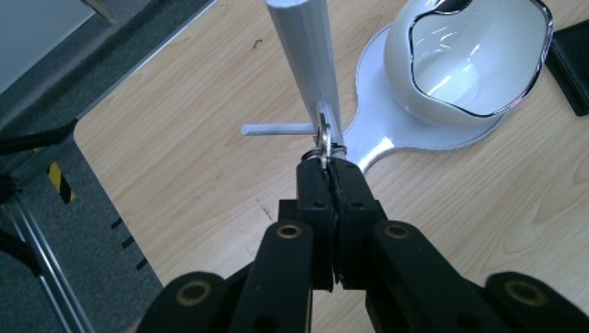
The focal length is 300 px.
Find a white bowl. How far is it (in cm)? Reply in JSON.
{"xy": [467, 46], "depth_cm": 32.1}
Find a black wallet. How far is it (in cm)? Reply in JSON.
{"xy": [567, 60], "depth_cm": 30.8}
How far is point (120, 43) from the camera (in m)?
1.205
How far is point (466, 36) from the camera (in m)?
0.317
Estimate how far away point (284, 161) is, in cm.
35.6
